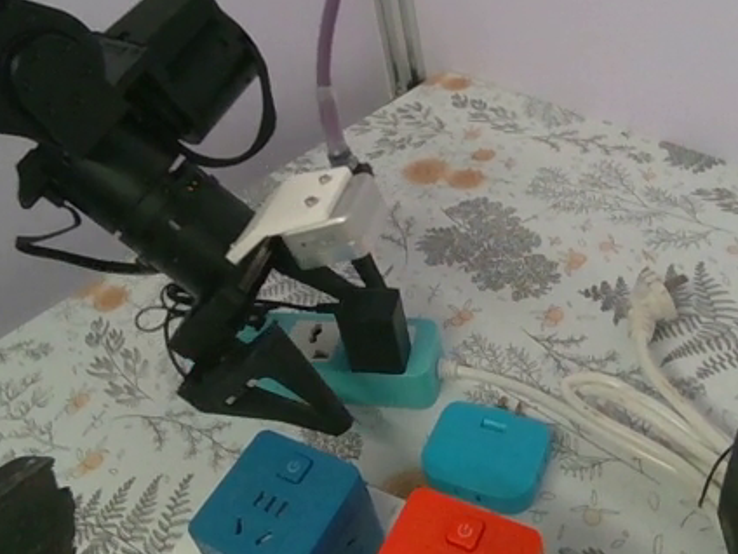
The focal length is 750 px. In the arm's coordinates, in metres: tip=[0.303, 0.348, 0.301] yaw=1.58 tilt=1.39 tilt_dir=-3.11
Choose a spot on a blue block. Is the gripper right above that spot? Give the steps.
Blue block: at (488, 448)
Where the gripper would land: below the image
Gap right in the image: about 0.004 m
Gap up in the image: about 0.210 m
Image right, in the arm's axes = (cos(yaw), sin(yaw)) = (cos(1.58), sin(1.58)) = (-0.009, 1.000)
Image up, in the arm's axes = (-sin(yaw), cos(yaw)) = (-1.000, -0.009)
Move = gap right * image right + gap up * image up = 0.004 * (-0.009, 1.000) + 0.210 * (-1.000, -0.009) = (-0.210, 0.002) m
Target = tip + move = (0.303, 0.348) + (-0.210, 0.002) = (0.093, 0.350) m
Distance to move = sqrt((-0.210)^2 + 0.002^2) = 0.210 m
Lined up (within 0.02 m)? 0.210 >= 0.02, so no
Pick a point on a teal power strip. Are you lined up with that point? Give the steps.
Teal power strip: at (406, 389)
Where the gripper would land: below the image
Gap right in the image: about -0.042 m
Gap up in the image: about 0.254 m
Image right, in the arm's axes = (cos(yaw), sin(yaw)) = (cos(1.58), sin(1.58)) = (-0.009, 1.000)
Image up, in the arm's axes = (-sin(yaw), cos(yaw)) = (-1.000, -0.009)
Move = gap right * image right + gap up * image up = -0.042 * (-0.009, 1.000) + 0.254 * (-1.000, -0.009) = (-0.254, -0.044) m
Target = tip + move = (0.303, 0.348) + (-0.254, -0.044) = (0.049, 0.304) m
Distance to move = sqrt((-0.254)^2 + (-0.044)^2) = 0.258 m
Lined up (within 0.02 m)? 0.258 >= 0.02, so no
